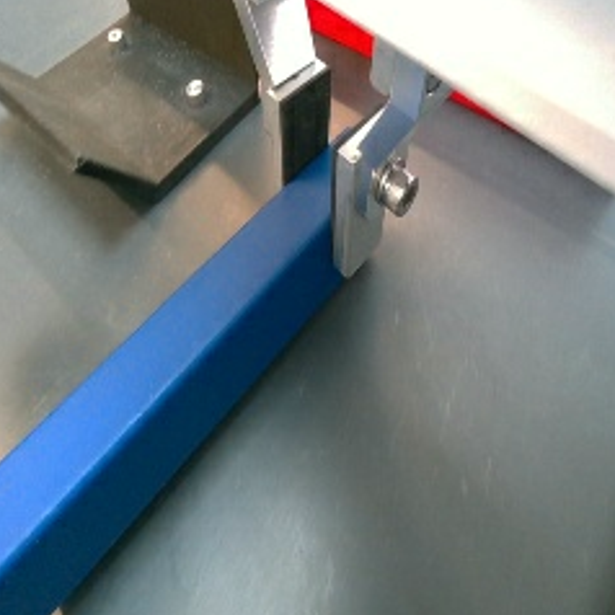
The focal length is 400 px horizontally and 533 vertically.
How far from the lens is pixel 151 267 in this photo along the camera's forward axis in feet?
0.584

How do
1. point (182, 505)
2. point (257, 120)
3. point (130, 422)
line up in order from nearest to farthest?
1. point (130, 422)
2. point (182, 505)
3. point (257, 120)

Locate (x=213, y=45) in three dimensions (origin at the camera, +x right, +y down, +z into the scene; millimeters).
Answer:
(-53, -110, 223)

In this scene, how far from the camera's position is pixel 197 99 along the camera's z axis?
21.2 cm

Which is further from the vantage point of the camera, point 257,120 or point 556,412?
point 257,120

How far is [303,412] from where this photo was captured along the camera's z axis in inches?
5.68

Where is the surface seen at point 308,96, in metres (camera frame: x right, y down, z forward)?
(0.000, -0.053, 0.134)

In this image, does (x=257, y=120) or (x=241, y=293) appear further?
(x=257, y=120)

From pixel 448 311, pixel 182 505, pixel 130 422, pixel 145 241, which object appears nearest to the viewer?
pixel 130 422

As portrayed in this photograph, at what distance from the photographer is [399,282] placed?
16.5cm

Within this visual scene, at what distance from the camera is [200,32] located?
0.738 ft

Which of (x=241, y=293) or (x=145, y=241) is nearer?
(x=241, y=293)

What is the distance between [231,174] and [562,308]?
0.152 metres

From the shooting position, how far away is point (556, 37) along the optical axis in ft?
0.173

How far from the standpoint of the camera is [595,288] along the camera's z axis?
0.517ft

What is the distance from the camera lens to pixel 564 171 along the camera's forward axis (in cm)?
18.5

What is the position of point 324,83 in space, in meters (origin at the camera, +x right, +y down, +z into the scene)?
(0.006, -0.057, 0.137)

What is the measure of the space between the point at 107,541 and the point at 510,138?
211 mm

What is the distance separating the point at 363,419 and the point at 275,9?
0.341ft

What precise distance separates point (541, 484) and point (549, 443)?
12 millimetres

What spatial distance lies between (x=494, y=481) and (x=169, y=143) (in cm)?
18.3

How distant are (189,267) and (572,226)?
6.53 inches

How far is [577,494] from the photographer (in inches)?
4.96
